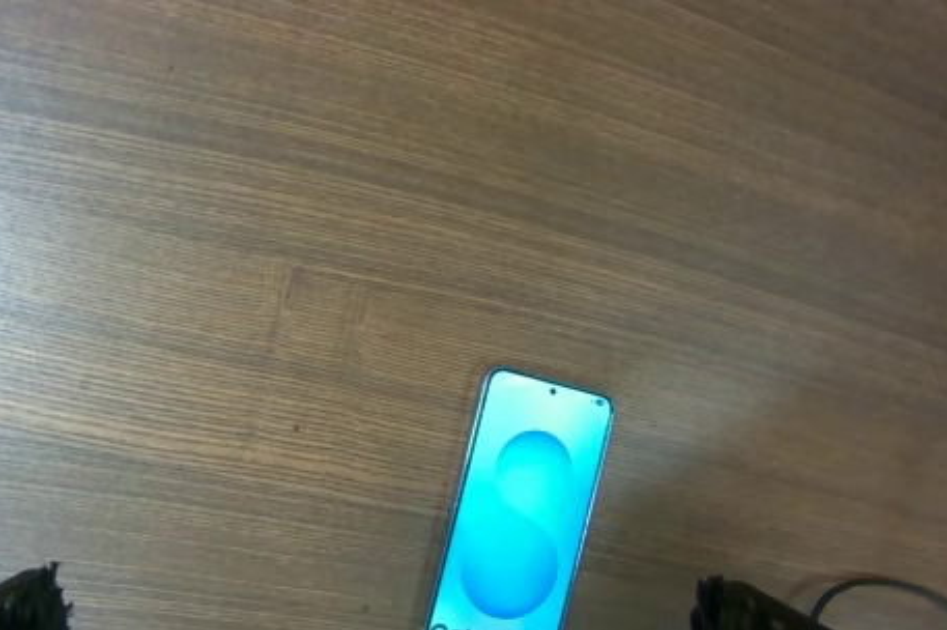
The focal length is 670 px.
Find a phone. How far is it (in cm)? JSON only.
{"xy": [541, 434], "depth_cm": 33.5}
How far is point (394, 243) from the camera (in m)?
0.329
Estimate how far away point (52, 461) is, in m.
0.298
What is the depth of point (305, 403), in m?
0.320
